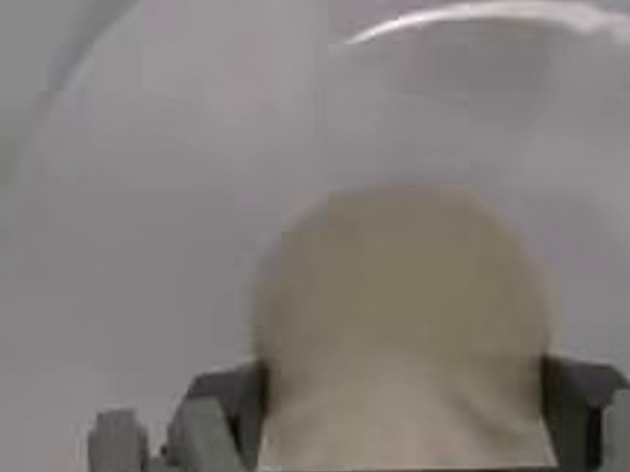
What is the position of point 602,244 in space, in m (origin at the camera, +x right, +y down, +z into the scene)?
(0.089, 0.003, 0.295)

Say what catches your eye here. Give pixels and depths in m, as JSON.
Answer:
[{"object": "bun", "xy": [402, 329], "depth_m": 0.233}]

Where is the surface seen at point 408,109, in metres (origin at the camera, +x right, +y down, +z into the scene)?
(0.029, -0.039, 0.294)

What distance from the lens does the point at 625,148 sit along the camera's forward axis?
0.958 ft

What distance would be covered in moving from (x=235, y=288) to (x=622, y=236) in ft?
0.40

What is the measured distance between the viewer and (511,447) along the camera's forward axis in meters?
0.23

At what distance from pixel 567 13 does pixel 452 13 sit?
0.115ft

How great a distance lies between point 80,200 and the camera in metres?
0.29

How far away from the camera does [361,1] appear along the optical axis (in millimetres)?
285

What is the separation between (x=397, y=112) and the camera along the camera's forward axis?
11.57 inches

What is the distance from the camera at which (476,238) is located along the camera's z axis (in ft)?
0.79

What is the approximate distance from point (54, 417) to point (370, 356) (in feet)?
0.37

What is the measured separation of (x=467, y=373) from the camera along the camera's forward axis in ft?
0.75

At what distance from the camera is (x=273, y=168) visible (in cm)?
29.5

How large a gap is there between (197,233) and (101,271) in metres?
0.03
